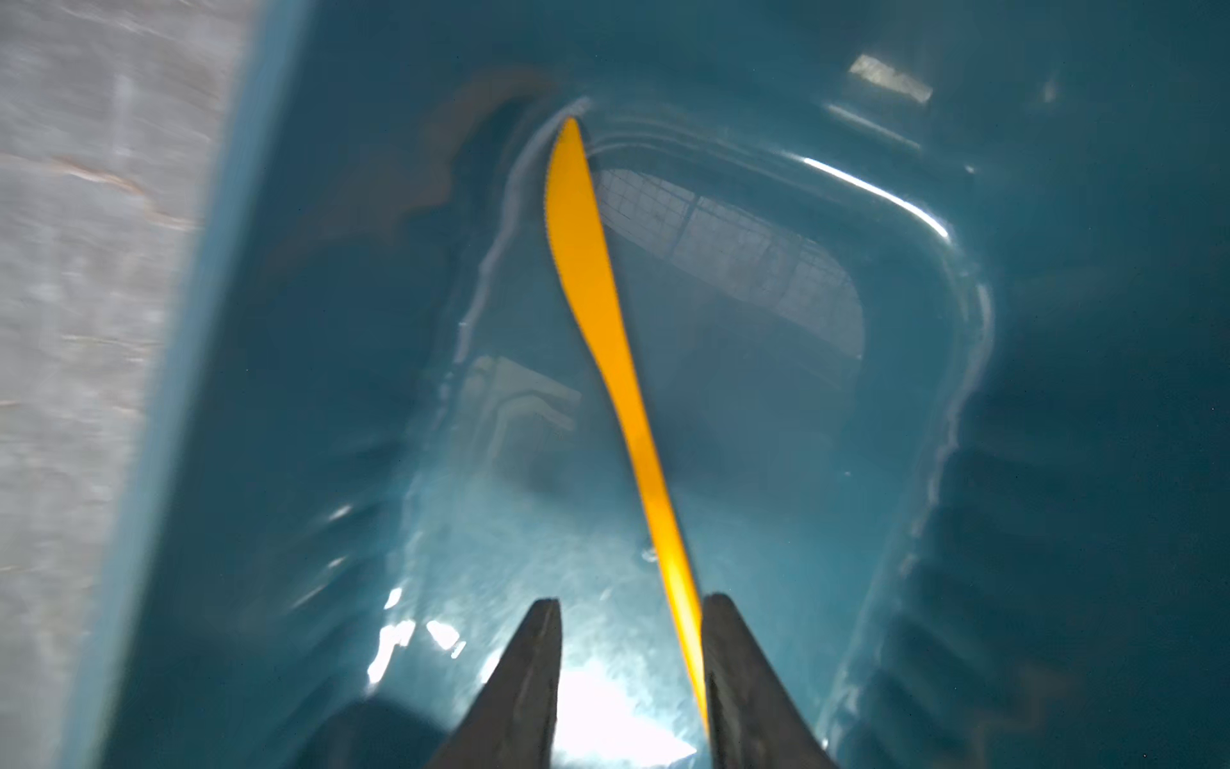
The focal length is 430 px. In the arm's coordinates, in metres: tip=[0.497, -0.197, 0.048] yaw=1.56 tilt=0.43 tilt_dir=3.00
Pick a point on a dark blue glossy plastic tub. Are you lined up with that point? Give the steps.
Dark blue glossy plastic tub: at (334, 334)
Spot straight below the gripper: (612, 565)
Offset right in the image ≈ -0.053 m
Offset up in the image ≈ 0.058 m
Image right, in the arm's axes = (cos(yaw), sin(yaw)) = (cos(1.56), sin(1.56)) = (0.011, 1.000)
Image up, in the arm's axes = (-sin(yaw), cos(yaw)) = (-1.000, 0.011)
Move = offset right * image right + offset up * image up = -0.053 * (0.011, 1.000) + 0.058 * (-1.000, 0.011) = (-0.059, -0.052) m
Goal = tip + move = (0.497, -0.197) + (-0.059, -0.052) = (0.438, -0.249) m
Length of the move = sqrt((-0.059)^2 + (-0.052)^2) = 0.079 m
Lined up (within 0.02 m)? 0.079 >= 0.02, so no
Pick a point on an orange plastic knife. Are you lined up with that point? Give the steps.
Orange plastic knife: at (603, 313)
Spot straight below the gripper: (612, 565)
Offset right in the image ≈ -0.003 m
Offset up in the image ≈ 0.066 m
Image right, in the arm's axes = (cos(yaw), sin(yaw)) = (cos(1.56), sin(1.56)) = (0.011, 1.000)
Image up, in the arm's axes = (-sin(yaw), cos(yaw)) = (-1.000, 0.011)
Move = offset right * image right + offset up * image up = -0.003 * (0.011, 1.000) + 0.066 * (-1.000, 0.011) = (-0.066, -0.002) m
Goal = tip + move = (0.497, -0.197) + (-0.066, -0.002) = (0.431, -0.199) m
Length of the move = sqrt((-0.066)^2 + (-0.002)^2) = 0.066 m
Lined up (within 0.02 m)? 0.066 >= 0.02, so no
